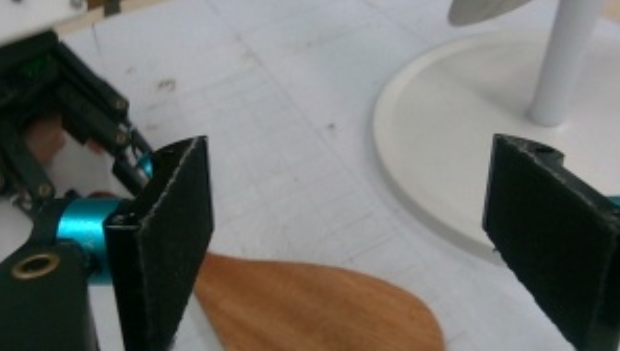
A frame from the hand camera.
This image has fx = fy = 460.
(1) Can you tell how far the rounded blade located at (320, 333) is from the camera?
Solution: 8.0 inches.
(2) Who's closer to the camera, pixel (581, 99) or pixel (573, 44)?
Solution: Pixel (573, 44).
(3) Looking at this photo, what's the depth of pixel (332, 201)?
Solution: 10.4 inches.
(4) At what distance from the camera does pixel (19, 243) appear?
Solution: 10.9 inches.
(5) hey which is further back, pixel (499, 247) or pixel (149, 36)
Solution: Pixel (149, 36).
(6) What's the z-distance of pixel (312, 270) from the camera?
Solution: 8.9 inches.
